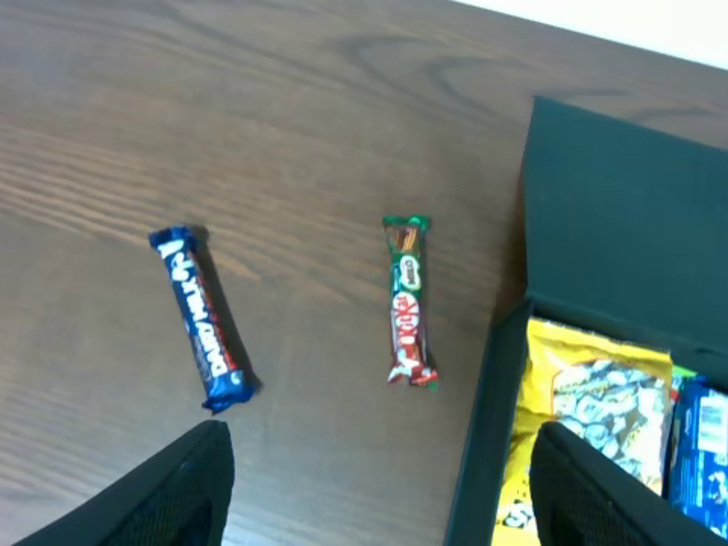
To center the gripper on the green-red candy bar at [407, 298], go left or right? right
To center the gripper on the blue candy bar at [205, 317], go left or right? left
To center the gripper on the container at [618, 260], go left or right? right
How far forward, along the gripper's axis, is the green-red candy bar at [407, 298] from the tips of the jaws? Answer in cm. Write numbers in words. twenty-five centimetres
